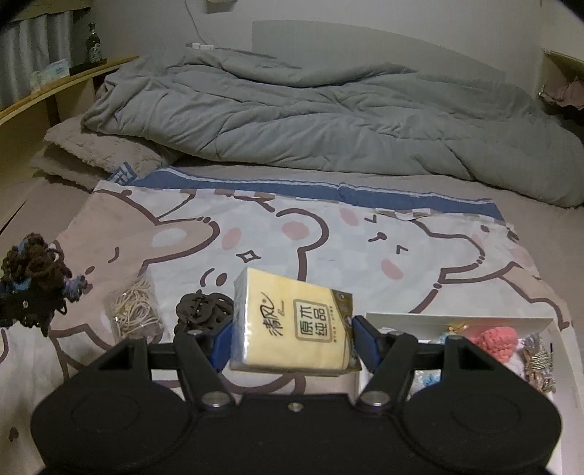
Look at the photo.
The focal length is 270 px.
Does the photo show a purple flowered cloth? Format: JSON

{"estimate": false}

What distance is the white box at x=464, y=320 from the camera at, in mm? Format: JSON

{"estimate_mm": 282}

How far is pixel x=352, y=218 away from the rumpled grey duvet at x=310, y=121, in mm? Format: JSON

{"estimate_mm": 330}

